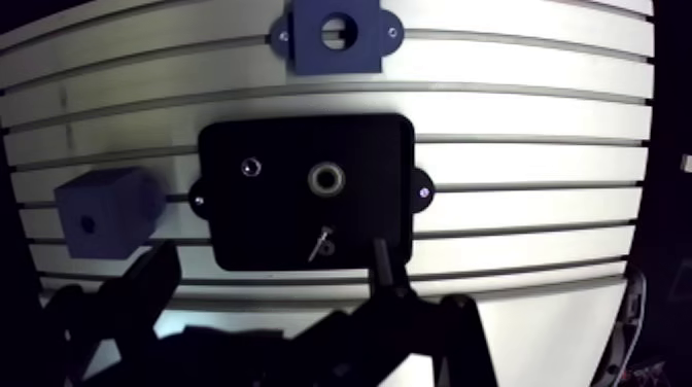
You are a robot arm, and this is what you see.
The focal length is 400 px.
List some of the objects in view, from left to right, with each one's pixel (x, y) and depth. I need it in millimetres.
1. blue block with hole: [104, 214]; 317 mm
2. metal ring: [332, 169]; 362 mm
3. blue block with hole: [370, 33]; 314 mm

